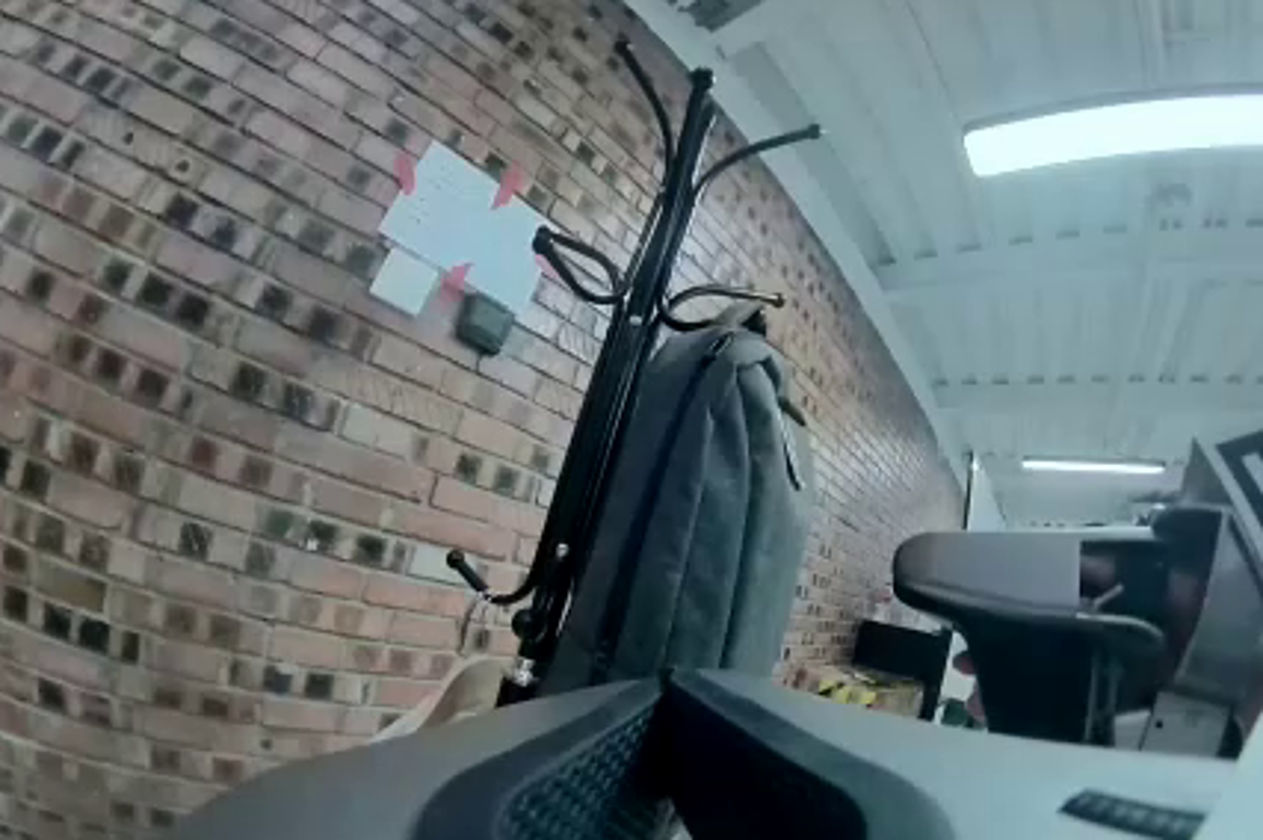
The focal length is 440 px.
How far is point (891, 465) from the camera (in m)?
2.375
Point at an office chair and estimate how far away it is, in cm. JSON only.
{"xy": [1039, 601], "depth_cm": 12.2}
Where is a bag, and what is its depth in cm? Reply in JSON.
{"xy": [699, 513], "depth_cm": 27.5}
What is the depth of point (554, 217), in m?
0.844
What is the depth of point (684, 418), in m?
0.285
